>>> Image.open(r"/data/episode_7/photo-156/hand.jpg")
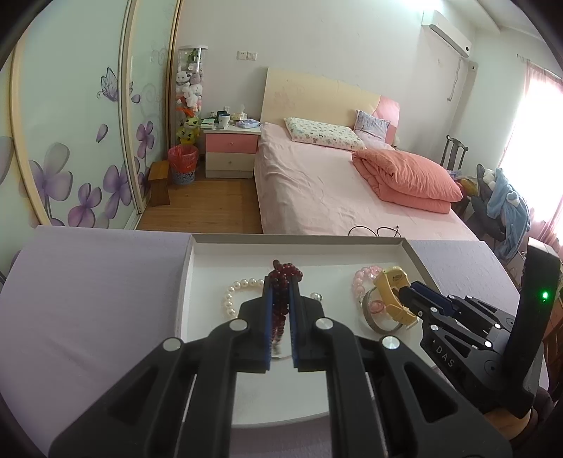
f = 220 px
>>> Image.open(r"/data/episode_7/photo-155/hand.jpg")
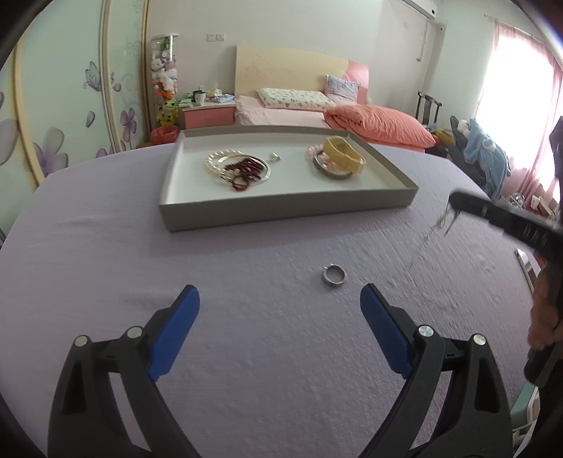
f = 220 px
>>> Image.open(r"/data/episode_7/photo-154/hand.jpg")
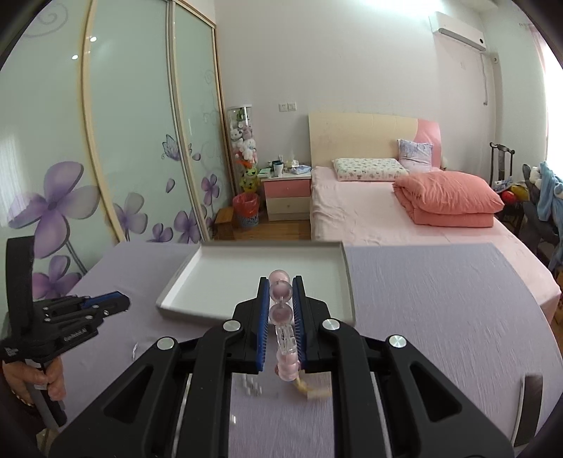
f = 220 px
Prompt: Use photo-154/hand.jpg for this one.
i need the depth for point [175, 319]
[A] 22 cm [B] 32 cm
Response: [B]

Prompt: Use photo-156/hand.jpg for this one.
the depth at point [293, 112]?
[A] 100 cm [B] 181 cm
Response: [B]

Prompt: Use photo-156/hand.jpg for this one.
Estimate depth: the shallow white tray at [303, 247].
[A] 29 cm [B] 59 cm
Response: [A]

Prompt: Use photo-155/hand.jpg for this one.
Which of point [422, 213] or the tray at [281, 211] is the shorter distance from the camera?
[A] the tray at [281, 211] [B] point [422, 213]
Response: [A]

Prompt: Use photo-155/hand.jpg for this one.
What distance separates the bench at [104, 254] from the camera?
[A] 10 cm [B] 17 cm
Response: [B]

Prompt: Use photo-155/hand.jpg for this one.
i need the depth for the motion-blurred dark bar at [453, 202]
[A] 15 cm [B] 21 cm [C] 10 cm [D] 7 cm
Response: [A]

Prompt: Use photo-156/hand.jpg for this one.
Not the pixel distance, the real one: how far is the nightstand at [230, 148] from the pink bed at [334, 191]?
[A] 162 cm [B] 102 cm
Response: [B]

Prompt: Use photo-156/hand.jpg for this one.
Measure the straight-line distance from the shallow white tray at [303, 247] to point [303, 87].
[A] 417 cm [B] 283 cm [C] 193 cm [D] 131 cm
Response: [C]

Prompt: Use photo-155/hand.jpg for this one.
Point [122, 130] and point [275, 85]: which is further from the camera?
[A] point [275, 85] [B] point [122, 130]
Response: [A]

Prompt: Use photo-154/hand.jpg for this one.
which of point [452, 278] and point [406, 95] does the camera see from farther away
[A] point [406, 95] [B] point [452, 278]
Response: [A]

